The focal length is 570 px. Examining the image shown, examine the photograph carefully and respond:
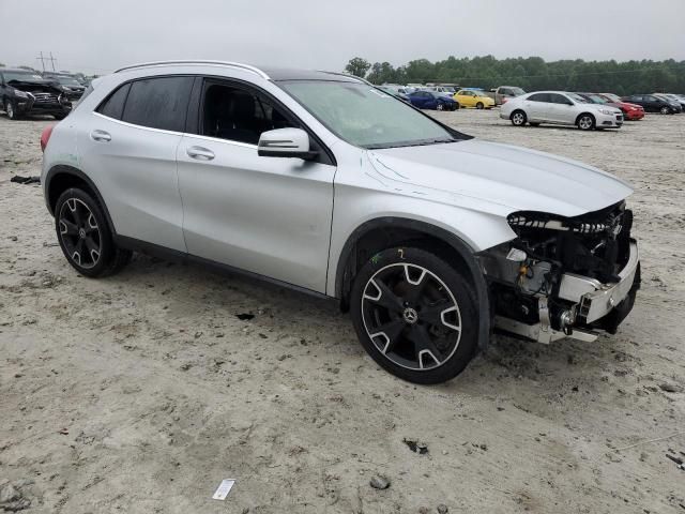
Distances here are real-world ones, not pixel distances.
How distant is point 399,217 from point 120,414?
178 centimetres

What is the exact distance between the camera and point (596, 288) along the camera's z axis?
2.84 metres

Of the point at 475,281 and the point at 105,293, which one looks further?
the point at 105,293

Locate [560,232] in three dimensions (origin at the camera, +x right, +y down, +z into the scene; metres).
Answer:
(1.15, -0.13, 2.99)

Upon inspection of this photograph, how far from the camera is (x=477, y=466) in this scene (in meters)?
2.62

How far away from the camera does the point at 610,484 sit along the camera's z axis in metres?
2.51

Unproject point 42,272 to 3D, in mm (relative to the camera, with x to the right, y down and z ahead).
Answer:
(-2640, 136, 5000)

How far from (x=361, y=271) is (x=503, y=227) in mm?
880

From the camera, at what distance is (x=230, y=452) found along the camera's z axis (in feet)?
8.75

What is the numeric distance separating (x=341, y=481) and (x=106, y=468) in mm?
1050

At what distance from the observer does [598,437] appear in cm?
285

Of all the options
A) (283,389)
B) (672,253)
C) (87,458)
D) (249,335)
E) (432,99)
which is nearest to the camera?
(87,458)

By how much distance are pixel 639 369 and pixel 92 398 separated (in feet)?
10.5

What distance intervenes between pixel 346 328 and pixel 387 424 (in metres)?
1.18

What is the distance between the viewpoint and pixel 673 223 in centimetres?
679

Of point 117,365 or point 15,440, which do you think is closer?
point 15,440

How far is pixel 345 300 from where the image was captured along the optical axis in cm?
347

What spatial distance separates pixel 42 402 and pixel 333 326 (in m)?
1.86

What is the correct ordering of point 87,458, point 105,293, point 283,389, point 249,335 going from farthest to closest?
1. point 105,293
2. point 249,335
3. point 283,389
4. point 87,458

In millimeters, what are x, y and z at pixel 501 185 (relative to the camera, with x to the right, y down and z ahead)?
(814, -365, 2914)

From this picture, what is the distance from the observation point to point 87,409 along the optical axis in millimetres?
2980

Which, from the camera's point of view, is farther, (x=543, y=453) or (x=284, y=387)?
(x=284, y=387)

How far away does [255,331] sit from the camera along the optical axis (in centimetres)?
394
